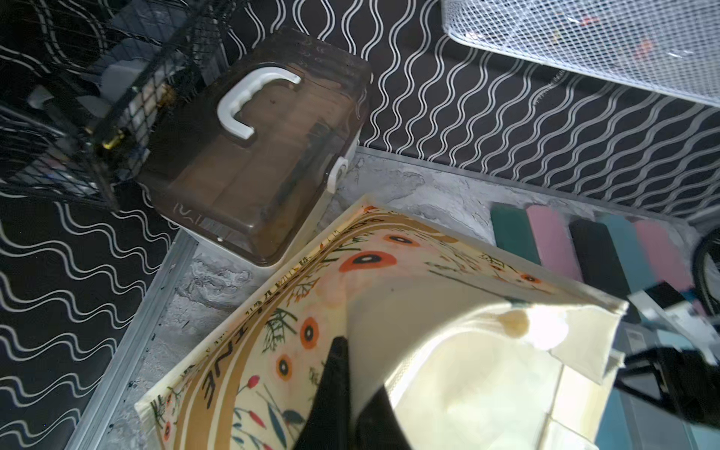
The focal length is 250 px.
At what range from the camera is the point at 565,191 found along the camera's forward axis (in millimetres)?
640

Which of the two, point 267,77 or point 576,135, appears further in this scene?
point 576,135

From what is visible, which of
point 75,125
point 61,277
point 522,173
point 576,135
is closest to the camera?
point 75,125

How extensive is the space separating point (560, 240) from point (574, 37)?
424mm

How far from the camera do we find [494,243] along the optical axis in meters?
0.529

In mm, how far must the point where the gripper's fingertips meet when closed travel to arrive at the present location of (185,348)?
399

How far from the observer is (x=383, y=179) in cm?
56.6

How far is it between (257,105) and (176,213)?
0.523 feet

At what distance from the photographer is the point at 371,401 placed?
64mm

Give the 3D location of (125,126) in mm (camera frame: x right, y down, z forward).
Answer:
(-140, -49, 154)

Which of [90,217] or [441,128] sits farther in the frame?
[441,128]

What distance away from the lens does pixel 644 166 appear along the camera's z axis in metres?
0.553

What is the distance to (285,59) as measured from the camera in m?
0.377

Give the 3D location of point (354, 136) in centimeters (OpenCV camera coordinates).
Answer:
(0.0, -12.2, 43.2)

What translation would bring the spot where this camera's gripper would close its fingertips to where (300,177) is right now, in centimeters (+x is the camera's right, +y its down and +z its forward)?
(-6.6, -9.1, 20.7)

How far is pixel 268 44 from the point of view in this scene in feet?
1.291

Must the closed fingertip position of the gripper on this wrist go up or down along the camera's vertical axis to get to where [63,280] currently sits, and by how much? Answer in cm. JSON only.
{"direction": "down", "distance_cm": 2.5}

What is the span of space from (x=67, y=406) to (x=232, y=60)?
563mm

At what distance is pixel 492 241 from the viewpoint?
0.531 meters

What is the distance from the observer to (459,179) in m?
0.598

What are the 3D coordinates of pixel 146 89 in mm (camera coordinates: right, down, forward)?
(-125, -69, 150)

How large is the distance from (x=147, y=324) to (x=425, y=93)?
60.8 centimetres

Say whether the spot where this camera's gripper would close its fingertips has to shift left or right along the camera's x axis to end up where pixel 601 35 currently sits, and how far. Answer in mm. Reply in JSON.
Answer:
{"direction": "right", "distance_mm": 262}

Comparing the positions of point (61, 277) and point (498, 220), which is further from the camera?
point (498, 220)

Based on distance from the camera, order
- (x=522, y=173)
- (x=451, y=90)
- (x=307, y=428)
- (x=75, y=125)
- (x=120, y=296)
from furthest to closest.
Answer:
(x=522, y=173) > (x=451, y=90) > (x=120, y=296) > (x=75, y=125) > (x=307, y=428)

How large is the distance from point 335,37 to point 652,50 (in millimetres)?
413

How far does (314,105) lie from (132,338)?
1.419 ft
